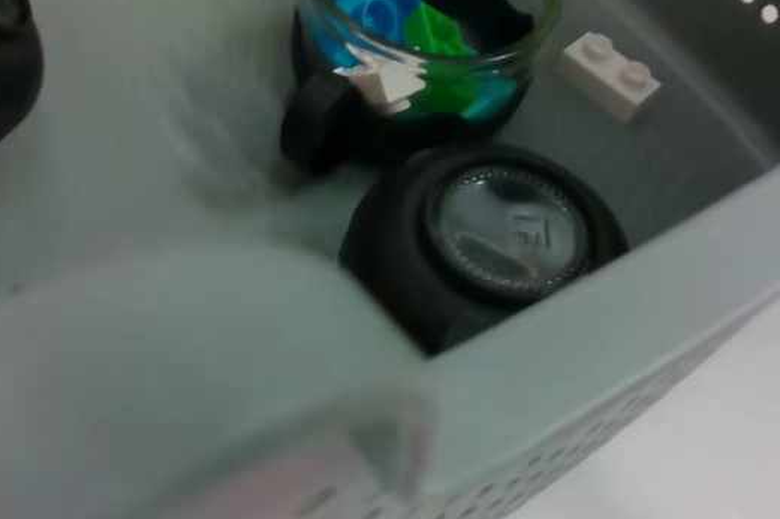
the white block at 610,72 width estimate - 19mm
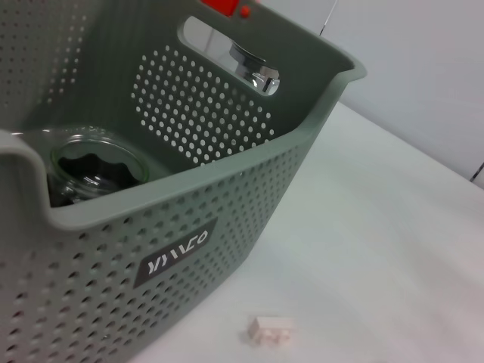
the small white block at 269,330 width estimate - 21mm
